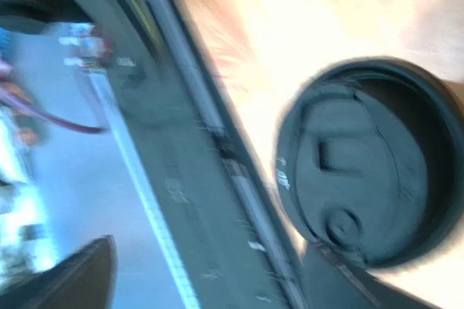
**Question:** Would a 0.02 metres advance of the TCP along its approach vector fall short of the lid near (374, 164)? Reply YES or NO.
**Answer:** YES

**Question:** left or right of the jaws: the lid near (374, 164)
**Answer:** right

